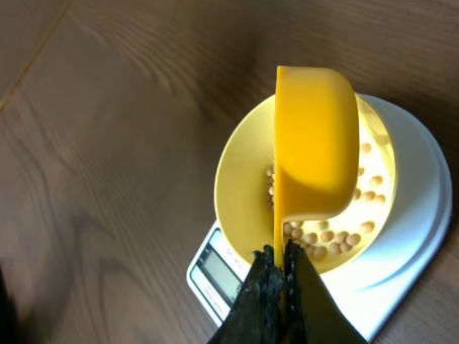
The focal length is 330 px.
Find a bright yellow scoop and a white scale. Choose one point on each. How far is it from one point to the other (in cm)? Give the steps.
Bright yellow scoop: at (316, 110), depth ≈ 10.6 cm
White scale: at (372, 283), depth ≈ 20.1 cm
Gap in the image plane ≈ 10.3 cm
Depth gap = 20.1 - 10.6 = 9.5 cm
Total distance = √(gap in the image plane² + depth gap²) = √(10.3² + 9.5²) = 14.0 cm
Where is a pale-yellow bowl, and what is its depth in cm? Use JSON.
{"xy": [245, 212], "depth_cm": 22.7}
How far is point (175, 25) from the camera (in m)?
0.48
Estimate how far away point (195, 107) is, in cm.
39.3
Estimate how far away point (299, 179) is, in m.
0.10
